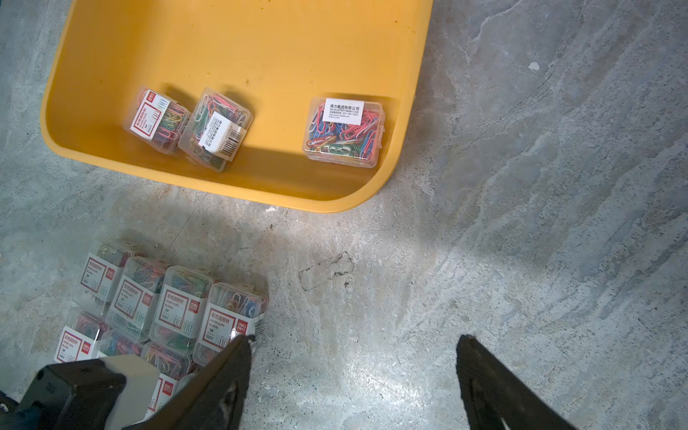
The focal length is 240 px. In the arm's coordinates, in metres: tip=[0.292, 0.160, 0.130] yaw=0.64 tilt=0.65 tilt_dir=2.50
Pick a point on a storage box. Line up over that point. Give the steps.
Storage box: pixel (238, 37)
Spot straight below the gripper: (380, 296)
Offset right in the image ≈ -0.162 m
Offset up in the image ≈ 0.265 m
Image right, in the arm's axes = (cos(yaw), sin(yaw)) = (cos(0.64), sin(0.64)) = (0.802, 0.597)
Image up, in the arm's axes = (-sin(yaw), cos(yaw)) = (-0.597, 0.802)
Move = offset right · image right + offset up · image up = -0.162 · (0.802, 0.597) + 0.265 · (-0.597, 0.802) = (-0.288, 0.116) m
Target = tip + move = (0.292, 0.160) + (-0.288, 0.116) = (0.004, 0.276) m
Distance to move = √((-0.288)² + 0.116²) = 0.310 m
Lined up to begin with (within 0.02 m)? 0.310 ≥ 0.02, so no
